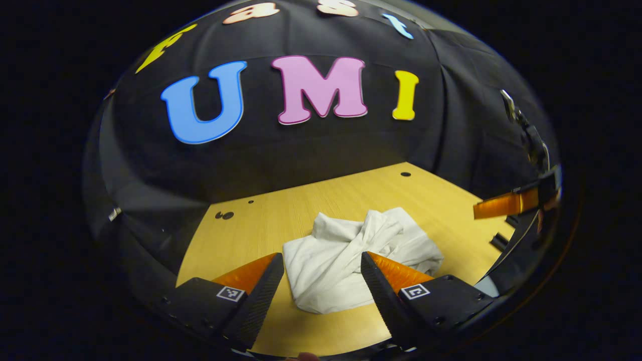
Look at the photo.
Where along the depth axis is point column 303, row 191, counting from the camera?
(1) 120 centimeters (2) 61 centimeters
(2) 61 centimeters
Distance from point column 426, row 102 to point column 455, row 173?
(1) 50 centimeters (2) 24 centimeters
(1) 50 centimeters
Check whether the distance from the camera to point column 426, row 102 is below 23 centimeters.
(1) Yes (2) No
(2) No
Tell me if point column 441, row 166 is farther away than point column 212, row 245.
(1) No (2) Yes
(2) Yes
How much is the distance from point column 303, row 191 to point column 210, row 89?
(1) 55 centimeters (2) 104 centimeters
(1) 55 centimeters
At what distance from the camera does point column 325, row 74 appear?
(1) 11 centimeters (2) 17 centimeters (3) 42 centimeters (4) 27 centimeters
(3) 42 centimeters
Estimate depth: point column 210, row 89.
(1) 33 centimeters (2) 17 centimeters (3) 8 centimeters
(1) 33 centimeters
